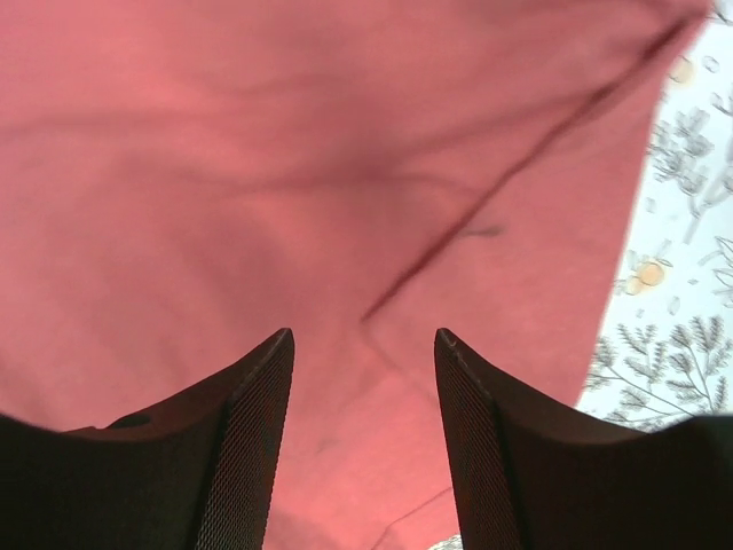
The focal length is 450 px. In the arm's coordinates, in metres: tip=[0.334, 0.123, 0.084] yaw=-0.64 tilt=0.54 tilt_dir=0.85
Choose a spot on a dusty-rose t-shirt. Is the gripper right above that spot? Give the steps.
Dusty-rose t-shirt: pixel (364, 177)
Spot straight below the gripper: (357, 272)
Gap right in the picture ≈ 0.004 m
Gap up in the picture ≈ 0.045 m
Picture right, in the arm's axes = (cos(yaw), sin(yaw)) = (cos(-0.64), sin(-0.64)) = (0.802, -0.597)
Picture up, in the arm's axes = (-sin(yaw), cos(yaw)) = (0.597, 0.802)
Move = gap right · picture right + gap up · picture up = 0.004 · (0.802, -0.597) + 0.045 · (0.597, 0.802) = (0.030, 0.034) m
Target = tip + move = (0.334, 0.123) + (0.030, 0.034) = (0.364, 0.157) m
Distance to move = √(0.030² + 0.034²) = 0.045 m
Lined up (within 0.02 m)? 0.045 ≥ 0.02, so no
